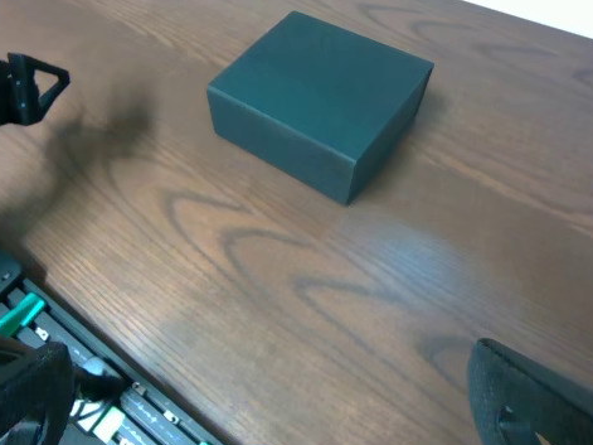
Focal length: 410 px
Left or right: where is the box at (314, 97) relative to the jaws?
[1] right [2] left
1
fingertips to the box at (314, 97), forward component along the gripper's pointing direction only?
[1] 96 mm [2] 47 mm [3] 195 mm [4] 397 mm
4
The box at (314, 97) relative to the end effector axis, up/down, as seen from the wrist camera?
Up 9 mm.
